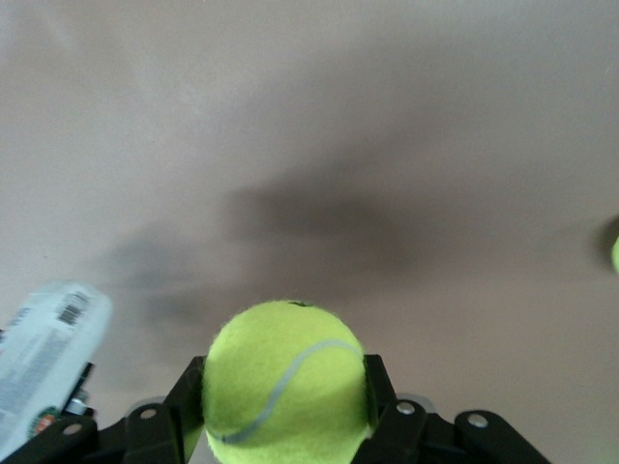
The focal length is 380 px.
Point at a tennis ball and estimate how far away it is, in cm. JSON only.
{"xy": [284, 396], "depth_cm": 11.9}
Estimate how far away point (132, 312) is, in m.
0.627
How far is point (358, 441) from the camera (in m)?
0.128
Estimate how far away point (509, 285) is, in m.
0.390
